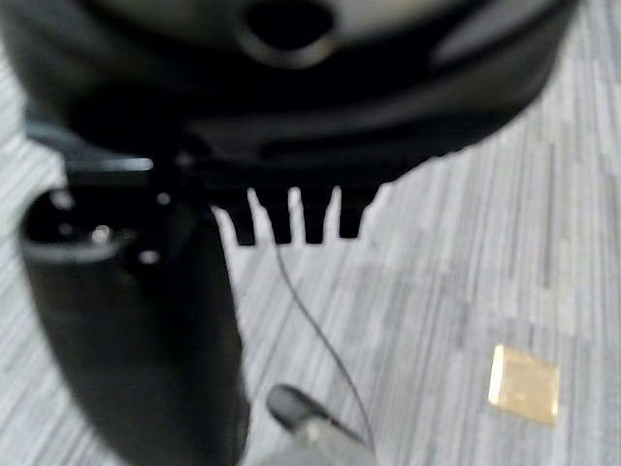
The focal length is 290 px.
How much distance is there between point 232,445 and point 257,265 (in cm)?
59.2

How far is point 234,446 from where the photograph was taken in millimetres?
130

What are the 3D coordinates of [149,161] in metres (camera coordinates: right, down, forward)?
(-0.036, -0.018, 0.066)

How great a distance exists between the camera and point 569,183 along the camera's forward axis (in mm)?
825

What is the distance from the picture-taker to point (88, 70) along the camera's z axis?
0.152 feet

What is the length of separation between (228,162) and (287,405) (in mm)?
592

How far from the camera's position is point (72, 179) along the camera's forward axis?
69 mm

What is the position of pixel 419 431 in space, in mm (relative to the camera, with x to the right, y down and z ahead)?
(212, 362, 561)

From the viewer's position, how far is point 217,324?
0.095m

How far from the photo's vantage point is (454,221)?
772mm

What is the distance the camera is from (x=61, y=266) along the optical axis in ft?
0.211

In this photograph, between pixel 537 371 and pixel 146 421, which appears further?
pixel 537 371

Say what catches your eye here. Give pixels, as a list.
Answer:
- small yellow square (525, 383)

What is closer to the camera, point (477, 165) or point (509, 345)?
point (509, 345)

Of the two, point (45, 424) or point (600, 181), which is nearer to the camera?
point (45, 424)

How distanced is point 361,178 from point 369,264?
65.4 centimetres

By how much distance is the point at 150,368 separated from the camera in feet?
0.263

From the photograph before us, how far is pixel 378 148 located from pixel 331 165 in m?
0.012
